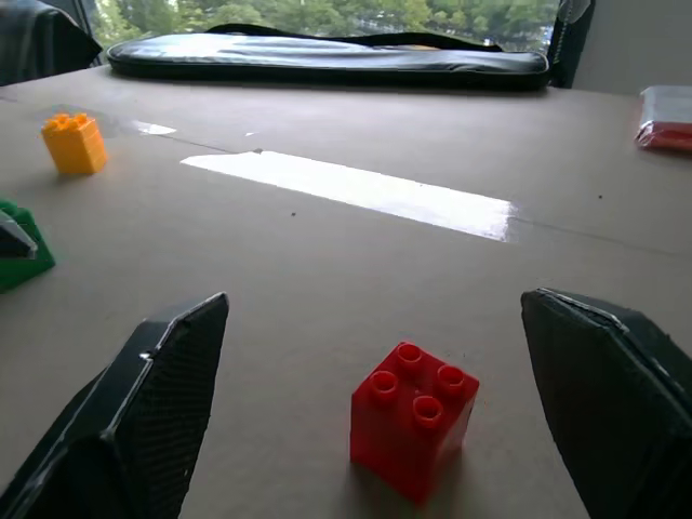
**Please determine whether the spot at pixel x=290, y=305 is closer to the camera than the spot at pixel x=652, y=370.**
no

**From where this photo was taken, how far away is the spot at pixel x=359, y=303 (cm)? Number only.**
22.7

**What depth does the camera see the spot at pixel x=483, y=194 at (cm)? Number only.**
32.8

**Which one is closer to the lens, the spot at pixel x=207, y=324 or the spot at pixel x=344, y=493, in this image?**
spot at pixel x=207, y=324

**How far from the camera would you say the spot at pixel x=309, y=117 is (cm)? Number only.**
48.5

